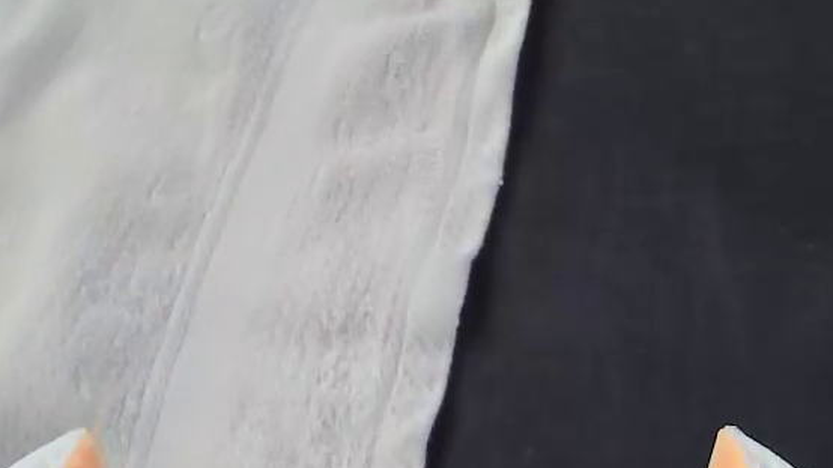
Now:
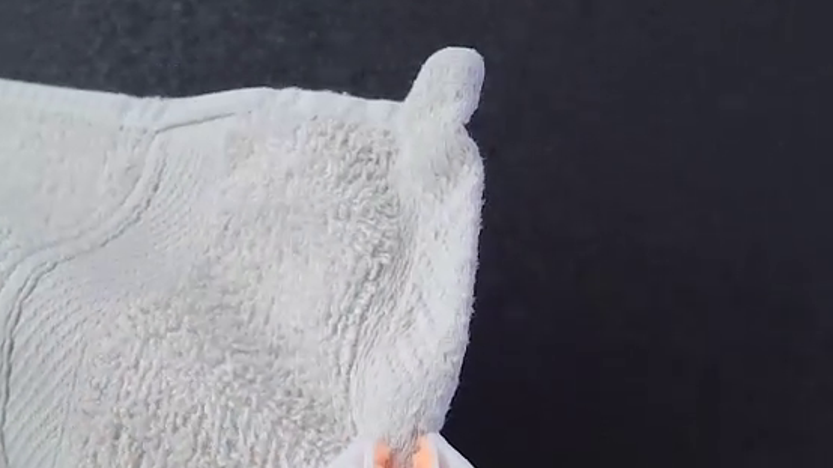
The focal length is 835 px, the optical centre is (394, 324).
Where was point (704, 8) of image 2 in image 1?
out of view
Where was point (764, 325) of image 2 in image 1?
[681, 97]
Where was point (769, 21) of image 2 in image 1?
out of view
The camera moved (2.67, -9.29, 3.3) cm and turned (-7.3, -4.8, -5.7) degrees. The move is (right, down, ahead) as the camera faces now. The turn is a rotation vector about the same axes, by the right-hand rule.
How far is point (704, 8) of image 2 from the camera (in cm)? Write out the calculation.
In image 1: out of view, so can't triangulate
Depth by eye ≈ 21.6 cm
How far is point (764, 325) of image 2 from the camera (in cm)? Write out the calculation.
In image 1: (681, 97)
Lens distortion: too large to triangulate
Depth by eye ≈ 19.2 cm
